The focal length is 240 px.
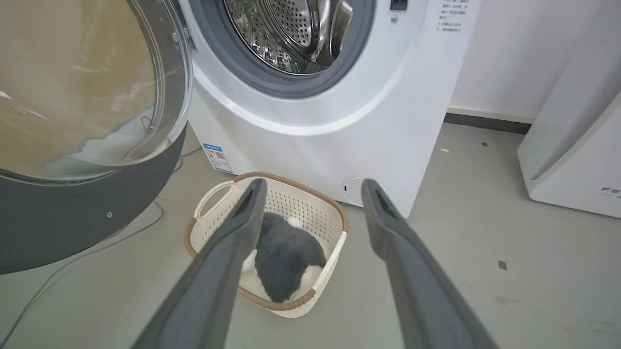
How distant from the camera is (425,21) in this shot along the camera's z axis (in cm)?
30.6

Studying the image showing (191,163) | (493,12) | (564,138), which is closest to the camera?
(564,138)

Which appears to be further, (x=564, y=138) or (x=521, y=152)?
(x=521, y=152)

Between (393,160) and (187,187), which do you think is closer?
(393,160)

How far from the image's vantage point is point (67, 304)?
0.529 m

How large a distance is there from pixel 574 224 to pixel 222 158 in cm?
95.2

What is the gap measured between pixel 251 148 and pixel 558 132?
0.744 m

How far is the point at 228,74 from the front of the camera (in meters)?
0.515

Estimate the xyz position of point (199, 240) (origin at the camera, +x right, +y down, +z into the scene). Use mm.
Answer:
(-228, 144, 489)

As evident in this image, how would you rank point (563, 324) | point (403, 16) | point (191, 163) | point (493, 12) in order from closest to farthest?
point (403, 16)
point (563, 324)
point (493, 12)
point (191, 163)

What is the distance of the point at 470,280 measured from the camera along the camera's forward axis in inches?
19.74

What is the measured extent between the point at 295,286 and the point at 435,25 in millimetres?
454

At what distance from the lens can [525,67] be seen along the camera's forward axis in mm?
685

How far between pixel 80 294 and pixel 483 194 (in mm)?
1071

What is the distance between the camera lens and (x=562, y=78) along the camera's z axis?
0.543 meters

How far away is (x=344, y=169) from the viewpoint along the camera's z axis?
550 millimetres

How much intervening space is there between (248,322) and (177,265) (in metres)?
0.240

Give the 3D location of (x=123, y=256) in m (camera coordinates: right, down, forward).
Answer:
(-0.493, 0.227, 0.617)

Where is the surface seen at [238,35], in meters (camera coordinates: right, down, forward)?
(-0.157, -0.301, 0.522)

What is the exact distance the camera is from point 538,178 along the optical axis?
1.924 feet

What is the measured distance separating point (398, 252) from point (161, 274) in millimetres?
668

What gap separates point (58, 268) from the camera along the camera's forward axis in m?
0.596
